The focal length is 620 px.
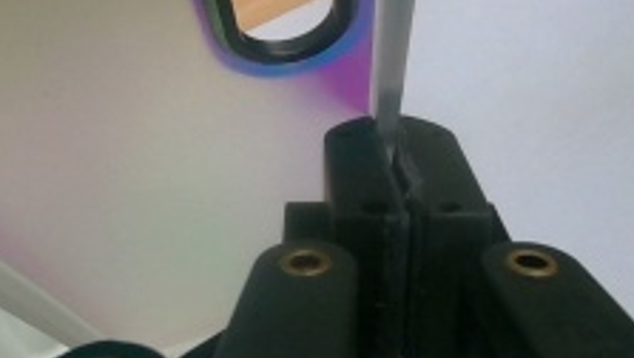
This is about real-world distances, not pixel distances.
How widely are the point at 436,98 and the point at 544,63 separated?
0.085 m

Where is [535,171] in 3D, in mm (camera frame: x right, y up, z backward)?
(129, 4, -359)

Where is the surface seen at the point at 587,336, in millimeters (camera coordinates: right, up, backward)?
(29, -17, -65)

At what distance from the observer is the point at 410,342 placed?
0.091m

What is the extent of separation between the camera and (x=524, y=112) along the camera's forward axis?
0.384 metres

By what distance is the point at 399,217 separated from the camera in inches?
3.46

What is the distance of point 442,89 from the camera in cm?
38.7

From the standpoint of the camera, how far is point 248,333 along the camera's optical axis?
0.067 m

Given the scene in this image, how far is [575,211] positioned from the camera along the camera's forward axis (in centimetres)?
34.7

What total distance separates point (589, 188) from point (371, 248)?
308mm

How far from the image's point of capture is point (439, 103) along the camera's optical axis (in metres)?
0.381

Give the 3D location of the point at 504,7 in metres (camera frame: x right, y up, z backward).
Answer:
(0.132, 0.120, -0.436)

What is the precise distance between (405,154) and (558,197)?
274mm

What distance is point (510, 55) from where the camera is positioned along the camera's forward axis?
410 millimetres

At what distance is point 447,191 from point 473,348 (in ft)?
0.077

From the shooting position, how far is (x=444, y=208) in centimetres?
8.8
